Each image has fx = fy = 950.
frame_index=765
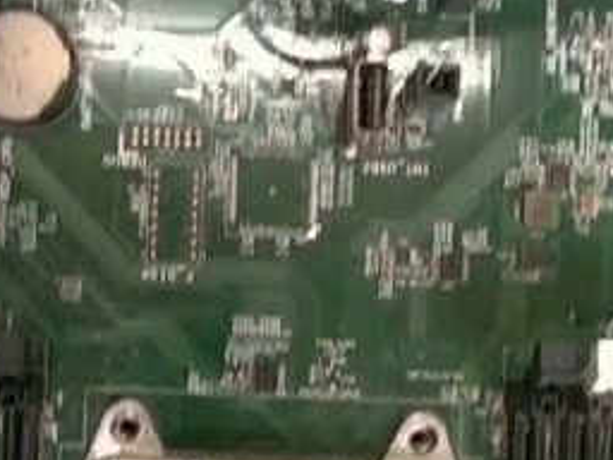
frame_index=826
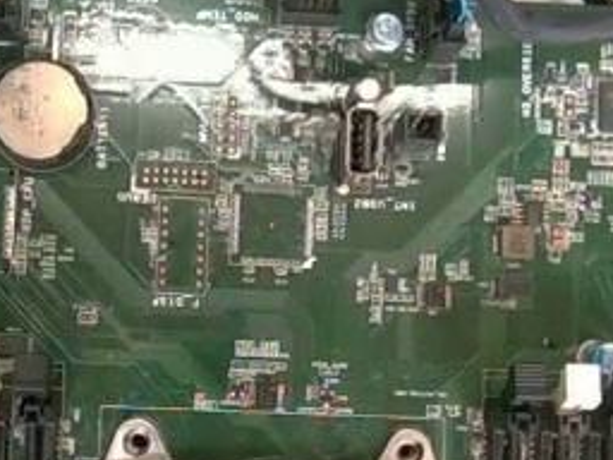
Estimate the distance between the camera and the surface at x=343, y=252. 200 millimetres
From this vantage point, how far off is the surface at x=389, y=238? 202 millimetres
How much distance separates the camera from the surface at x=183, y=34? 204 millimetres
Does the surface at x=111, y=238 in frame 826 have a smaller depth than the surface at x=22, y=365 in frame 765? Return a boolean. False
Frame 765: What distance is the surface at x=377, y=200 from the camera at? 185 millimetres
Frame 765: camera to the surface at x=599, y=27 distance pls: 195 millimetres
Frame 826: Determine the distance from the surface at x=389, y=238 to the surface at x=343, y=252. 10 millimetres
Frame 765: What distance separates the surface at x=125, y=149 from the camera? 182 millimetres
